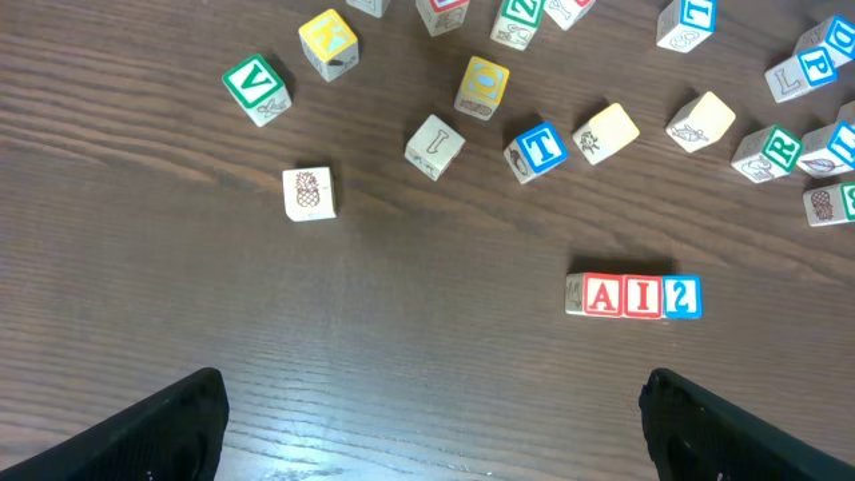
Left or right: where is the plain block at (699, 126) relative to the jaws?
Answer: Right.
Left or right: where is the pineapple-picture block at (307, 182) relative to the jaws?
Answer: Left.
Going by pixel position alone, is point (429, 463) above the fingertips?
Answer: No.
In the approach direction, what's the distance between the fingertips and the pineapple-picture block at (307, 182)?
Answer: Approx. 20.1 centimetres.
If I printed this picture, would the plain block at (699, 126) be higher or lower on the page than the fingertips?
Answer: Higher.
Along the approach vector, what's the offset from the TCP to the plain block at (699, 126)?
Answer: Approx. 26.4 centimetres.
